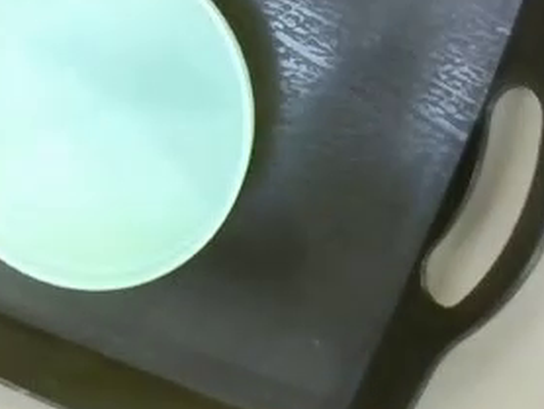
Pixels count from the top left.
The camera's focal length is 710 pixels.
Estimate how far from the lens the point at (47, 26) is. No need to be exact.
about 222 millimetres

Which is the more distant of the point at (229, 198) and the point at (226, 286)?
the point at (226, 286)

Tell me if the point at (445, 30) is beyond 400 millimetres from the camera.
nope

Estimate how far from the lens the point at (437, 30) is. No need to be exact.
about 247 millimetres

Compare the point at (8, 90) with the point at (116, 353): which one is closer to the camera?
the point at (8, 90)

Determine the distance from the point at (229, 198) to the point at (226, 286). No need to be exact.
about 76 millimetres

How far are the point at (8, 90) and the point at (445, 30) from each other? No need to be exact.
about 153 millimetres

